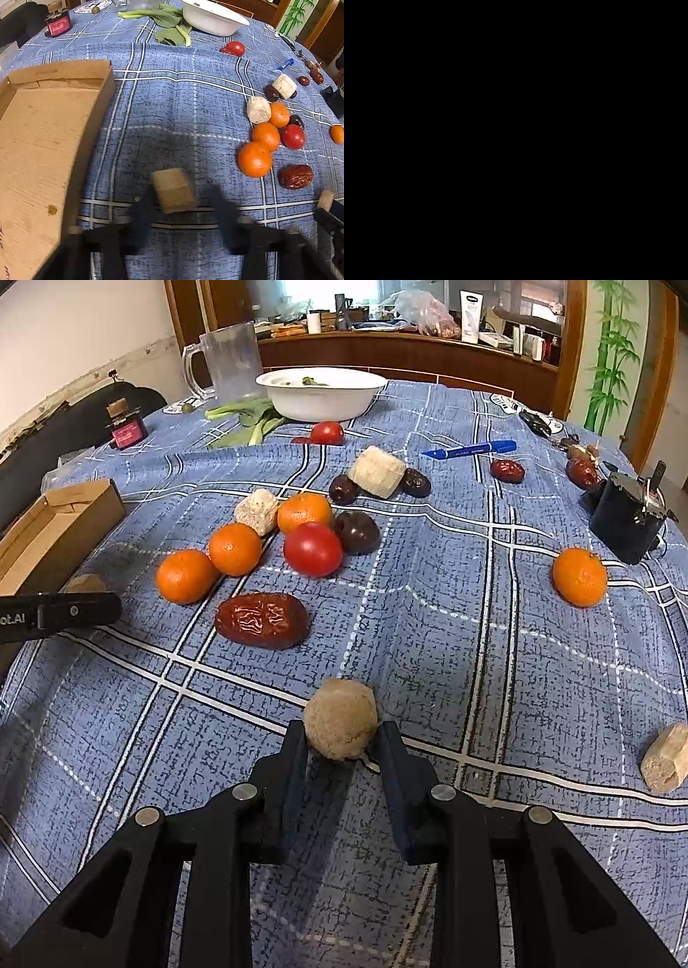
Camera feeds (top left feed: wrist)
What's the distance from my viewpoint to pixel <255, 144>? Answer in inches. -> 5.2 inches.
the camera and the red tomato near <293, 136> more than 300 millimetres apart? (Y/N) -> N.
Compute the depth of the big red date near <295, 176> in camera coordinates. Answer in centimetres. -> 12.3 centimetres.
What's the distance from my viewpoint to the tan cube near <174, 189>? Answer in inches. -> 4.1 inches.
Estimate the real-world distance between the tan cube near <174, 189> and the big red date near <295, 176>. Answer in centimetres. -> 12.3 centimetres.
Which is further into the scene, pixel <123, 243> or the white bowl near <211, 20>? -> The white bowl near <211, 20>.
